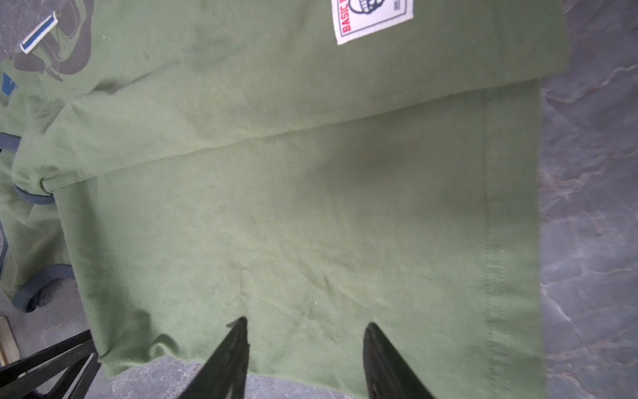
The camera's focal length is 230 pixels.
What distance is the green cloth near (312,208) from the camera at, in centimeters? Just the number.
15.9
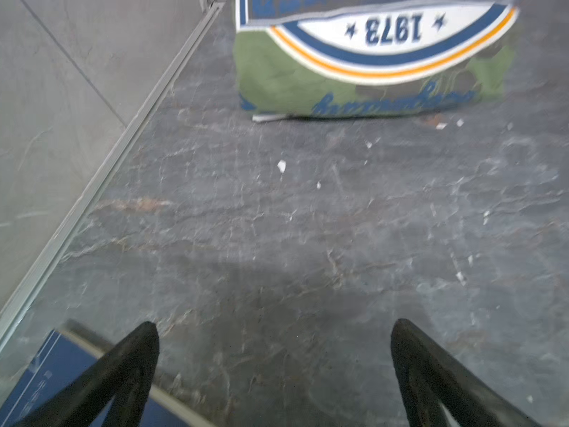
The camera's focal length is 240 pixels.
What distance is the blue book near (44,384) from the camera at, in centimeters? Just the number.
13.3
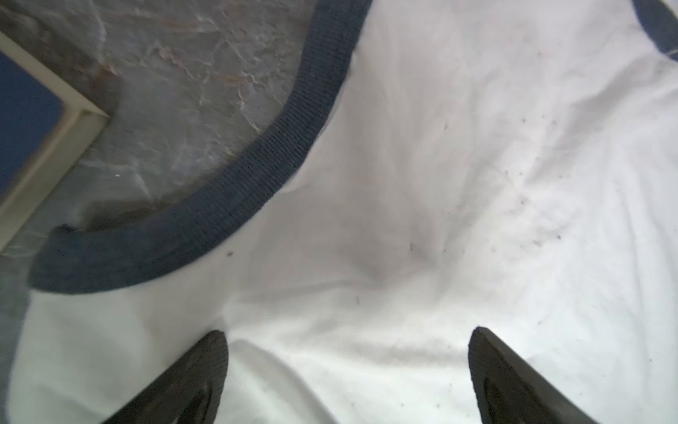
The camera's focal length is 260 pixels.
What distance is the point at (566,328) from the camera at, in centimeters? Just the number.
14.9
